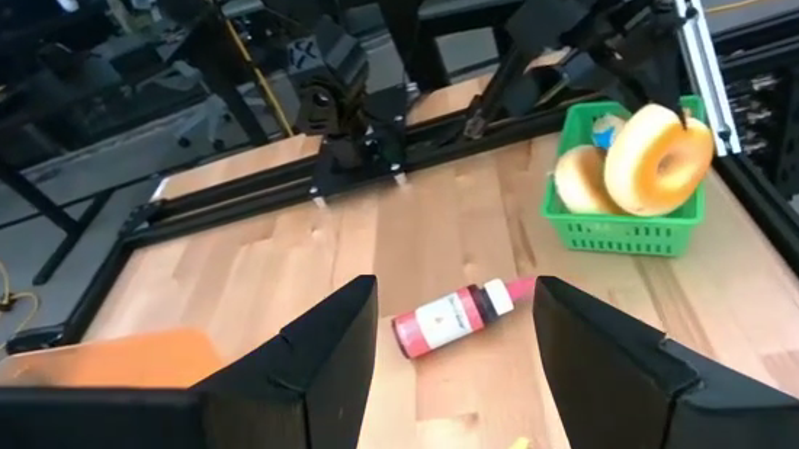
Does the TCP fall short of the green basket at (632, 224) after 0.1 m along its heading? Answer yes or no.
yes
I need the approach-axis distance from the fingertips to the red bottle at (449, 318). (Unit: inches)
8.8
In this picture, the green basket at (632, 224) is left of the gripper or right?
right
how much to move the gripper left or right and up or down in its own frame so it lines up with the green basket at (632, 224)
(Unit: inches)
right: 6.3 / down: 2.9
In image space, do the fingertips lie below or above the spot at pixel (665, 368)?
above
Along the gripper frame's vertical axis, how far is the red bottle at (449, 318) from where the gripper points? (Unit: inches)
down: 5.8
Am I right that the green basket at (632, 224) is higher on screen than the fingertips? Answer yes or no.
yes
